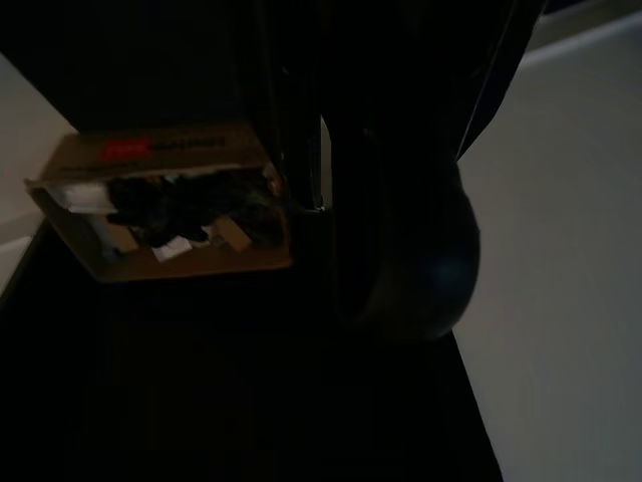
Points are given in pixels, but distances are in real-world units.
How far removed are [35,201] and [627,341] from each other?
2.907 ft

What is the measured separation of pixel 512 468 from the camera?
338mm

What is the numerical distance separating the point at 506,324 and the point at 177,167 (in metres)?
0.585

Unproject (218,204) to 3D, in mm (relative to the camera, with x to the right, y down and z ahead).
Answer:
(-210, -89, 810)

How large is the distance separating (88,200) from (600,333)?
0.800 meters

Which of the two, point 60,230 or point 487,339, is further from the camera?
point 60,230

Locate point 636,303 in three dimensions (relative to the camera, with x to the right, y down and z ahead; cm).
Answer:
(32.1, 5.7, 39.6)

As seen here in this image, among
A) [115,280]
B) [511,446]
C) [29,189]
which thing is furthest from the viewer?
[115,280]

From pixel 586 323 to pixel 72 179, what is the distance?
793mm

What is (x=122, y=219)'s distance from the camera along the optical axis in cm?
72.4

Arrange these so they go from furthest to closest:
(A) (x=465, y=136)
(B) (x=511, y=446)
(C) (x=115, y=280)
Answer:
(C) (x=115, y=280), (B) (x=511, y=446), (A) (x=465, y=136)

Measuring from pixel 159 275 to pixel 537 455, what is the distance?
0.748 meters

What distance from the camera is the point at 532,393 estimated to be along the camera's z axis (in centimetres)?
37.2

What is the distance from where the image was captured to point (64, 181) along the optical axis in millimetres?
692

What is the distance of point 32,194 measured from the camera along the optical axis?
2.272 feet

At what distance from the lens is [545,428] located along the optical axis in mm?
351

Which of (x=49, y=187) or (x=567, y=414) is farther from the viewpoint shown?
(x=49, y=187)

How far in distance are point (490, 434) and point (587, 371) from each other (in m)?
0.112

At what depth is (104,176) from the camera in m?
0.695

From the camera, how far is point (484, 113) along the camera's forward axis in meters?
0.075

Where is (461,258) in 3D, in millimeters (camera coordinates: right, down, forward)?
(19, 1, 52)

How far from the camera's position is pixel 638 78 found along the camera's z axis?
60.1 centimetres

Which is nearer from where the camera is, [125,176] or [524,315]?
[524,315]
